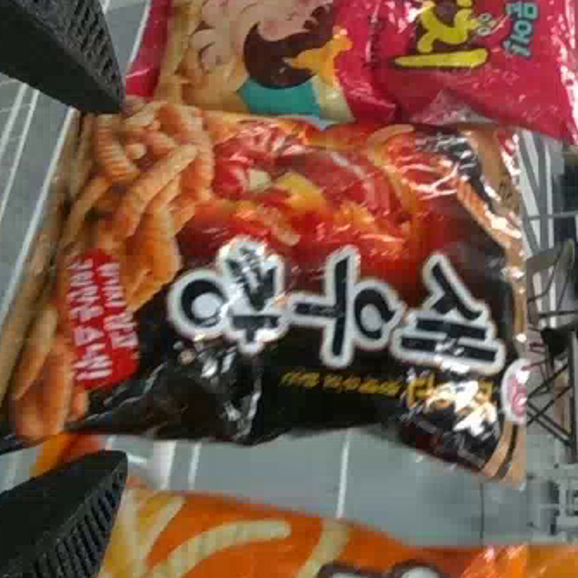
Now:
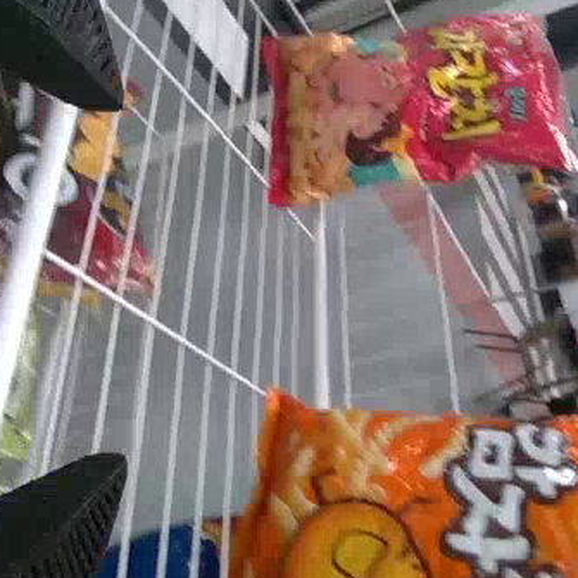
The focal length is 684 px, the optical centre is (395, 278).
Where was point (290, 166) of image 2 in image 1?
[161, 68]
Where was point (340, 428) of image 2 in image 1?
[118, 536]
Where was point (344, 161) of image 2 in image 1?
[238, 73]
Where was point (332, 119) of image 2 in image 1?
[232, 5]
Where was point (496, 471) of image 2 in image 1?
out of view
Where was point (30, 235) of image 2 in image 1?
out of view
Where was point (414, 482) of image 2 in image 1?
out of view
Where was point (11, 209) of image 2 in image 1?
out of view
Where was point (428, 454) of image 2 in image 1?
out of view
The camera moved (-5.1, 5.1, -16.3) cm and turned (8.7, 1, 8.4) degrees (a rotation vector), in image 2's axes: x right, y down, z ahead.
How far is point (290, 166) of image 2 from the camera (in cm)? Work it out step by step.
Same point in image 1: (161, 68)
Lens distortion: small
Without the rotation = (161, 68) rotated by (-8.7, -1, -8.4) degrees = (135, 212)
Parallax in x = 135 - 290 = -155 px
Pixels from centre = 135 - 395 = -260 px
Depth = (focal length * move right - pixels from centre * move ahead) / parallax = (684 * (-5.1) - (-260) * (-16.3)) / (-155) = (-3488.4 - 4238) / (-155) = -7726.4 / (-155) = 49.8 cm
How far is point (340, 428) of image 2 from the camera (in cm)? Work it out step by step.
Same point in image 1: (118, 536)
Lens distortion: small
Without the rotation = (118, 536) rotated by (-8.7, -1, -8.4) degrees = (134, 708)
Parallax in y = 708 - 428 = 280 px
Pixels from centre = 708 - 278 = 430 px
Depth = (focal length * move down - pixels from centre * move ahead) / parallax = (684 * 5.1 - 430 * (-16.3)) / 280 = (3488.4 - (-7009)) / 280 = 10497.4 / 280 = 37.5 cm
